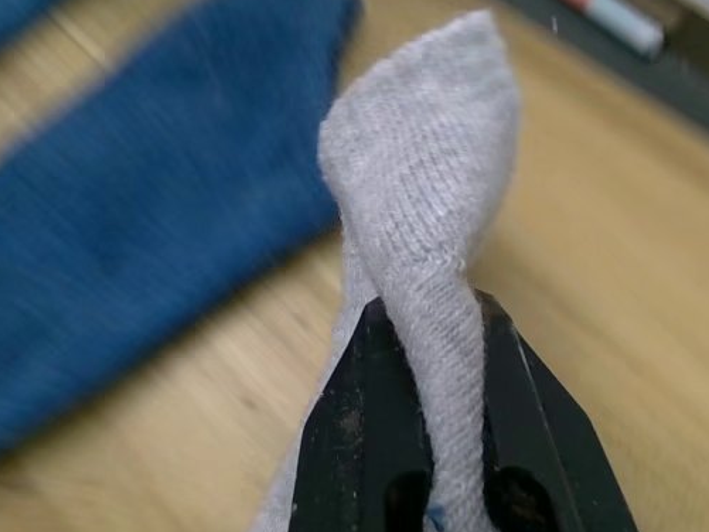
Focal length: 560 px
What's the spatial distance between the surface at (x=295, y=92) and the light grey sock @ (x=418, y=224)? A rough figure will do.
11 centimeters.
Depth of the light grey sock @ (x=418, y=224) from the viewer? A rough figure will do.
8 centimeters.
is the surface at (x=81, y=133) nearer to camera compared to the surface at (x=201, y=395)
Nope.
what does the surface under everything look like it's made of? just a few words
light brown wood
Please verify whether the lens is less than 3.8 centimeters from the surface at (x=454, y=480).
Nope.
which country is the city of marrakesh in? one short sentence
marrakesh is in morocco.
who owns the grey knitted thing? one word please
unknown
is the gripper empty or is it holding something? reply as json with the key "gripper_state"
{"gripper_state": "holding something"}
